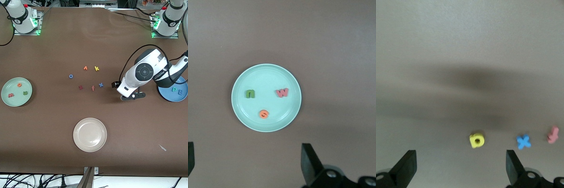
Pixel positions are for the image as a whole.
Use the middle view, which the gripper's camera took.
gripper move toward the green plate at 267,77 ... 3.3 cm right, then 2.7 cm up, then 36.7 cm forward
